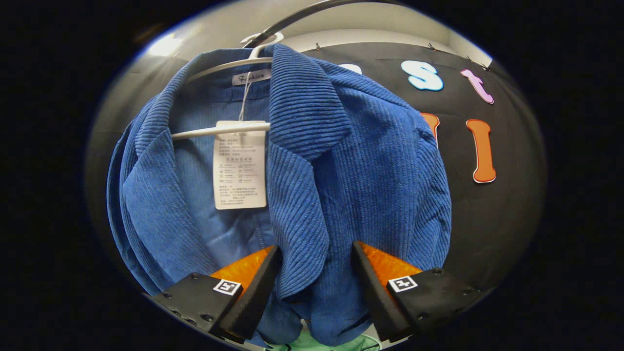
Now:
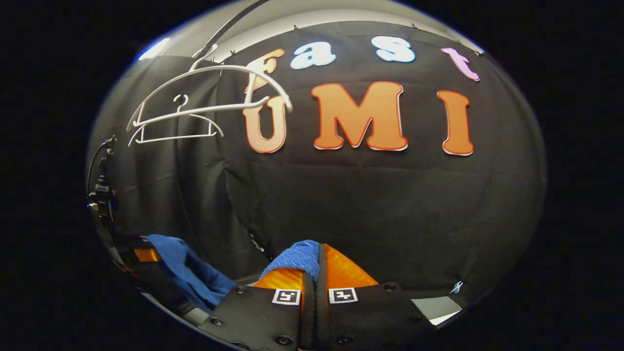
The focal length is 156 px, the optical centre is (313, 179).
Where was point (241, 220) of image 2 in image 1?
hidden
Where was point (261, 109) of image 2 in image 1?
hidden
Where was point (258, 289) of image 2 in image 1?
on the gripper
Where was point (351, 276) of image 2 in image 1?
on the gripper
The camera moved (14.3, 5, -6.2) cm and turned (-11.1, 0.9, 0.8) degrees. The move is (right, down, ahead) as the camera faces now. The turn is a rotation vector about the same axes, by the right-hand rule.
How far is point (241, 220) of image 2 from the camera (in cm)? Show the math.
In image 1: hidden, so can't triangulate
Depth ≈ 98.2 cm
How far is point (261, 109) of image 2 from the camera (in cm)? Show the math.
In image 1: hidden, so can't triangulate
Depth ≈ 75.4 cm
